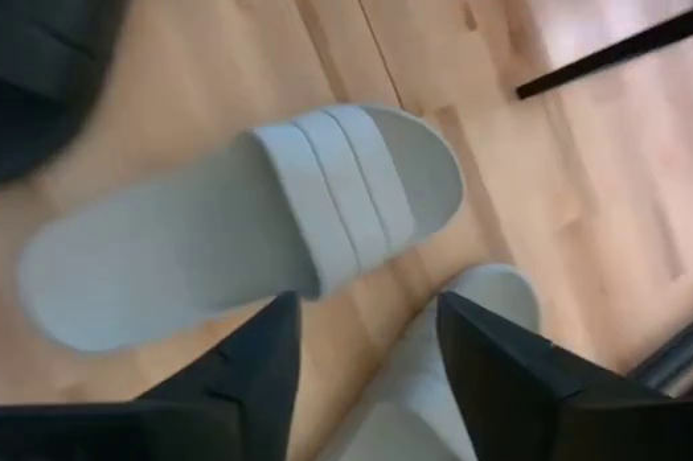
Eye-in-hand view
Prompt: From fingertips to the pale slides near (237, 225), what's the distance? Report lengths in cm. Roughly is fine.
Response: 16 centimetres

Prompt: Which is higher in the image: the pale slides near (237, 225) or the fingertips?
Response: the pale slides near (237, 225)

